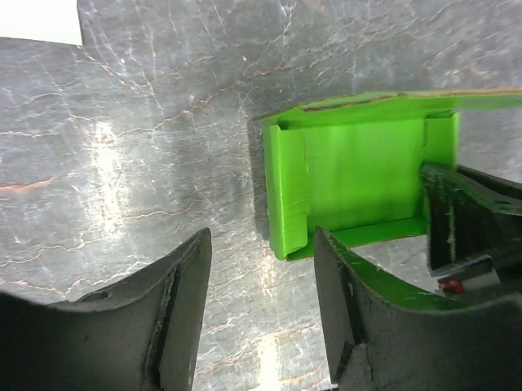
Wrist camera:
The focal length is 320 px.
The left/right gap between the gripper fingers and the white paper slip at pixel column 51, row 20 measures 10.6 centimeters to the left.
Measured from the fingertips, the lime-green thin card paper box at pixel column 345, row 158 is 9.9 centimeters away.
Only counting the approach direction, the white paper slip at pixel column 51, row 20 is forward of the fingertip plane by 9.2 centimeters.
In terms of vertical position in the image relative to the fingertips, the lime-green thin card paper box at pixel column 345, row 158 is further up.
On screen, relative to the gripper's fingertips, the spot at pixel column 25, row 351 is lower.
